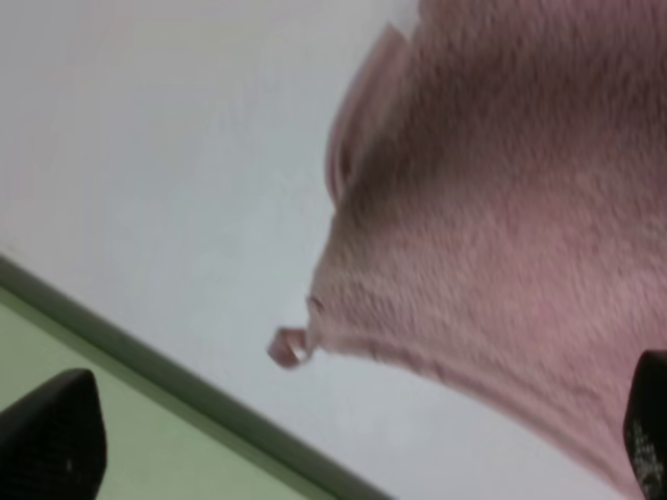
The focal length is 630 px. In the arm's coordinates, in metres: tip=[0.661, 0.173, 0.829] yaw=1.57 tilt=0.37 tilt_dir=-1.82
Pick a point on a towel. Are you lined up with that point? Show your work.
Towel: at (500, 208)
Where the gripper would land: (438, 277)
Offset right in the picture ≈ 0.017 m
Offset up in the picture ≈ 0.023 m
Picture right, in the arm's axes = (cos(yaw), sin(yaw)) = (cos(1.57), sin(1.57)) = (0.001, 1.000)
Picture up, in the arm's axes = (-sin(yaw), cos(yaw)) = (-1.000, 0.001)
Move = offset right × picture right + offset up × picture up = 0.017 × (0.001, 1.000) + 0.023 × (-1.000, 0.001) = (-0.023, 0.017) m
Target = tip + move = (0.661, 0.173) + (-0.023, 0.017) = (0.638, 0.190) m
Length of the move = √((-0.023)² + 0.017²) = 0.029 m
Lined up (within 0.02 m)? 0.029 ≥ 0.02, so no
